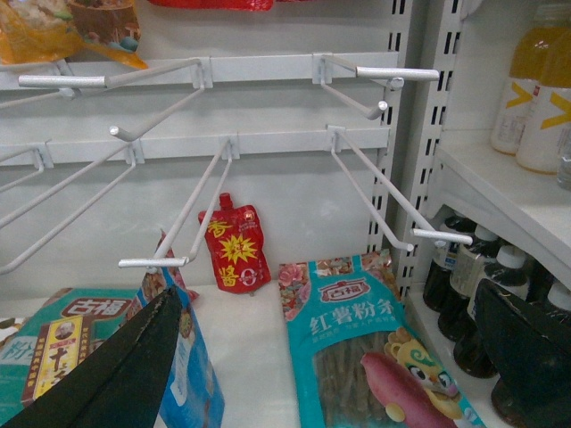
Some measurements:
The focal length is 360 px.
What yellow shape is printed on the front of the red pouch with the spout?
A spiky sunburst
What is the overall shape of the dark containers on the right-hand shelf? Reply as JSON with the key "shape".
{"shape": "cylindrical bottle"}
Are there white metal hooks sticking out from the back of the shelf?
Yes, several
Give me the depth of the teal snack packet at (370, 358). (in cm) Reply in plain English.
Maybe 43.6 centimeters.
